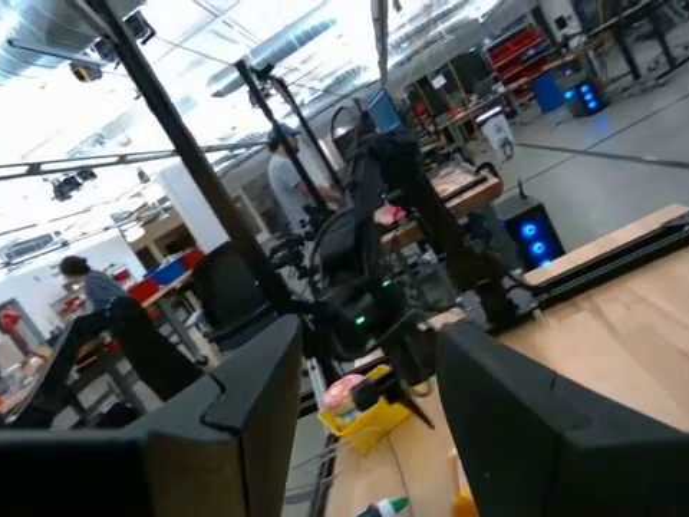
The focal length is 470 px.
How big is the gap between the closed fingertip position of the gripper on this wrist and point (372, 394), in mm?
481

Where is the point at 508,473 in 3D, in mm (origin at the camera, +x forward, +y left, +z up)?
(73, -25, -33)

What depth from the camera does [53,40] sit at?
2.630 metres

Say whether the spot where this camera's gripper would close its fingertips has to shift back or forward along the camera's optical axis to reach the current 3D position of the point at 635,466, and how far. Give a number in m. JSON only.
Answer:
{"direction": "back", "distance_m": 0.063}

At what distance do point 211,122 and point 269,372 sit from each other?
17.760ft

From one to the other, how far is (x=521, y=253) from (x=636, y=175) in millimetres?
1491

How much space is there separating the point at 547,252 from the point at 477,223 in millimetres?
483

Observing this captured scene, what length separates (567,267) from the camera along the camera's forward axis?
0.941 meters

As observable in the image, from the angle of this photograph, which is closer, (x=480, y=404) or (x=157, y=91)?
(x=480, y=404)

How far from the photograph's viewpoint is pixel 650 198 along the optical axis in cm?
301.2

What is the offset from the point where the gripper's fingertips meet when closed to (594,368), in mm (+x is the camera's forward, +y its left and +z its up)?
(537, -335, -132)

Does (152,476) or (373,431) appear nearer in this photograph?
(152,476)

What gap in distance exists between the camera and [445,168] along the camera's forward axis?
9.963 feet

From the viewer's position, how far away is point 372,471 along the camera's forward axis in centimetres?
69.6

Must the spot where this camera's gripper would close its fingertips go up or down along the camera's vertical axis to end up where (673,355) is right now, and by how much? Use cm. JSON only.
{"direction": "down", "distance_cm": 10.3}

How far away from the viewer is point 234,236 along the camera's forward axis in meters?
0.881

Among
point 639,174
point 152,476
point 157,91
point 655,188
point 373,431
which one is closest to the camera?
point 152,476

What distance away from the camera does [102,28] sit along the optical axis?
2.633ft

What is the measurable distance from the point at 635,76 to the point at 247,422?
6986 mm

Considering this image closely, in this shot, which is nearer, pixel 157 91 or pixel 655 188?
pixel 157 91

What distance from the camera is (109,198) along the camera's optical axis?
5.161 m

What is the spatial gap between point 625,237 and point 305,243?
5.685ft

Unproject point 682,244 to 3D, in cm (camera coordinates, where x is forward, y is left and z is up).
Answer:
(79.7, -56.9, 2.3)

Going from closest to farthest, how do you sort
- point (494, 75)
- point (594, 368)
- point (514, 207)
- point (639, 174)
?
point (594, 368) → point (514, 207) → point (639, 174) → point (494, 75)

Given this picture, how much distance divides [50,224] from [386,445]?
208.03 inches

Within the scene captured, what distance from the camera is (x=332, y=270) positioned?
1.923ft

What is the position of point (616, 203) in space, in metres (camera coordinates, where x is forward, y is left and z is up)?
(3.246, -1.869, 0.380)
